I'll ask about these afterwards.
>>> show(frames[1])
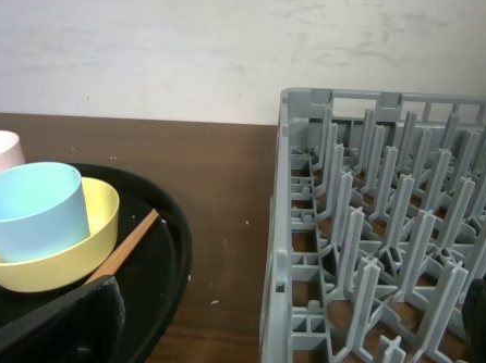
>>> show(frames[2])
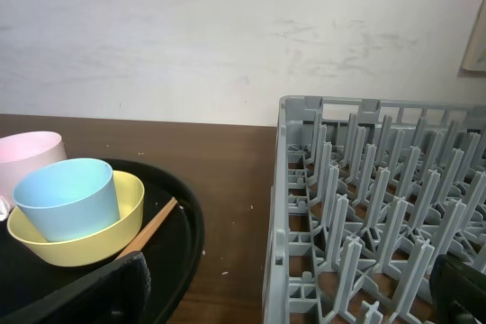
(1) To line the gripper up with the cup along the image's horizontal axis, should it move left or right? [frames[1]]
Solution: left
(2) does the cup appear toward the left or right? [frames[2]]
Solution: left
